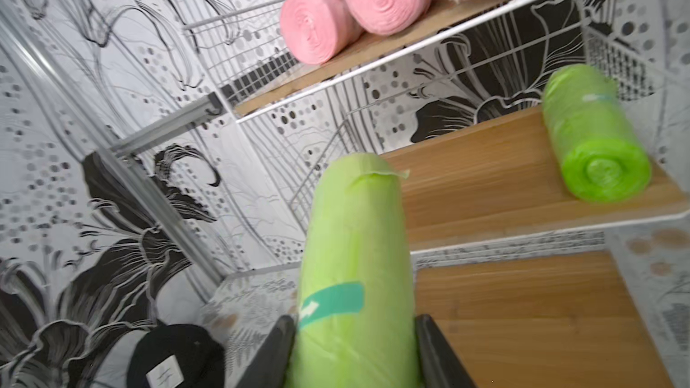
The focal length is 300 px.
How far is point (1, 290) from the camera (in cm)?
53.7
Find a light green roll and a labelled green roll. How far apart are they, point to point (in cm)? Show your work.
Light green roll: at (351, 386), depth: about 7.4 cm
Labelled green roll: at (604, 161), depth: about 20.1 cm
Offset in the image plane: about 17.4 cm
Depth offset = 20.1 - 7.4 = 12.7 cm
Distance = sqrt(offset in the image plane^2 + depth offset^2) = sqrt(17.4^2 + 12.7^2) = 21.5 cm
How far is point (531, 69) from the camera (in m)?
0.461
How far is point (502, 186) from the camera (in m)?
0.282
